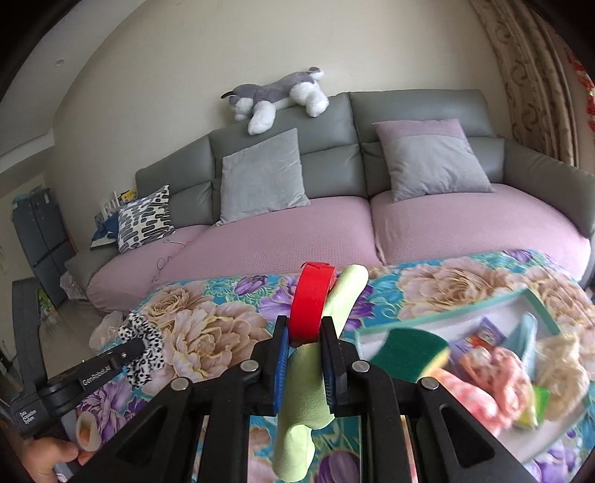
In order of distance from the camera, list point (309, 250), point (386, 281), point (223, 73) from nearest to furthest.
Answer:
point (386, 281) < point (309, 250) < point (223, 73)

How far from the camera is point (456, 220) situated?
1.641ft

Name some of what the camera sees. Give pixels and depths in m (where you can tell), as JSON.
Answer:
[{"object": "green sponge", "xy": [409, 349], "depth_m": 0.198}, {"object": "red ring", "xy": [311, 297]}, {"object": "plush dog", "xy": [279, 93], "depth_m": 0.928}, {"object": "scrunchie", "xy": [143, 366]}, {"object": "teal-rimmed white box", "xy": [447, 323], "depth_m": 0.260}, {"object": "light-green cloth", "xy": [301, 401], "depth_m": 0.094}]

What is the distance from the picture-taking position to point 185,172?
3.872 feet

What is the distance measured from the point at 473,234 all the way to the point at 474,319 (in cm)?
28.9

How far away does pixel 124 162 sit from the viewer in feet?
4.67

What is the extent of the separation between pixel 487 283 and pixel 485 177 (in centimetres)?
58.3

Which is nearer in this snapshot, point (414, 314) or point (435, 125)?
point (414, 314)

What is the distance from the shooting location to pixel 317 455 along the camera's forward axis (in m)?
0.18

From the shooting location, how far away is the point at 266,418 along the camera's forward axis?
0.23m

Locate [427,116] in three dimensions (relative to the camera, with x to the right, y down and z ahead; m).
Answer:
(0.577, -0.671, 0.774)

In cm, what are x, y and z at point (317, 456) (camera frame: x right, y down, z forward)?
(1.7, 20.4, 17.7)

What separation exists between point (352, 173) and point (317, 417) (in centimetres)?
97.3

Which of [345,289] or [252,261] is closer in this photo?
[345,289]

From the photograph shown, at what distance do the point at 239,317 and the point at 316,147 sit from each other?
0.86 meters

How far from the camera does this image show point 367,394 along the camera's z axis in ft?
0.21

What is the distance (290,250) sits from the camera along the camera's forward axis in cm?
58.4

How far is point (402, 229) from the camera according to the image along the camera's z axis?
1.805 feet
